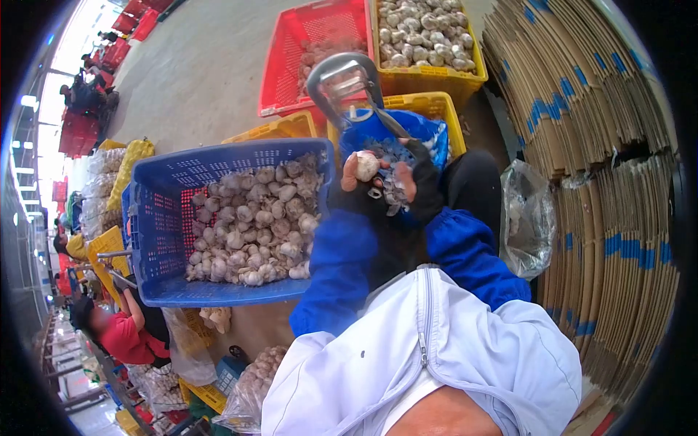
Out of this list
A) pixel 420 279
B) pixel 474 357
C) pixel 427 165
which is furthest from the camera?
pixel 427 165

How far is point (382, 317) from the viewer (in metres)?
0.25

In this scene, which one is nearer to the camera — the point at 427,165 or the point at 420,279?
the point at 420,279

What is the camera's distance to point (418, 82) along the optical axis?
0.69 m

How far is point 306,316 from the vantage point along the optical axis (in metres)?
0.34

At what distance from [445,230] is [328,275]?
21.2cm

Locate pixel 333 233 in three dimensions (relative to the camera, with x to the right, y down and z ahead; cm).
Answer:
(-1.9, 2.9, 37.8)

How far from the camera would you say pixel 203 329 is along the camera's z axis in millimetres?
1109

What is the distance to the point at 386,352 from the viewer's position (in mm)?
210

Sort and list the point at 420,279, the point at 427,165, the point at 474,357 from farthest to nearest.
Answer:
the point at 427,165 > the point at 420,279 > the point at 474,357

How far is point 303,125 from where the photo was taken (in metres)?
0.69

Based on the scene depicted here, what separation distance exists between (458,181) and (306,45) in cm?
104.1

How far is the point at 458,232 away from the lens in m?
0.33

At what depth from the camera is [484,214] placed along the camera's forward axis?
0.39 metres

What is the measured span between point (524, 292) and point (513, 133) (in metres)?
0.69

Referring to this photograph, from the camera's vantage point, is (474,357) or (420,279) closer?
(474,357)

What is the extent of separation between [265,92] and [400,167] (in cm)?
65.3

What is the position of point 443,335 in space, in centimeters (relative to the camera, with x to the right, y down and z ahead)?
(11.2, 13.6, 21.1)

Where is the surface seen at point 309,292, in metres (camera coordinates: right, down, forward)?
(-0.064, 0.138, 0.387)

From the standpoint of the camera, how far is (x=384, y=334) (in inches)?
8.96

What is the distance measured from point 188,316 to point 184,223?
0.81m

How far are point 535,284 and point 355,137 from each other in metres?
0.88
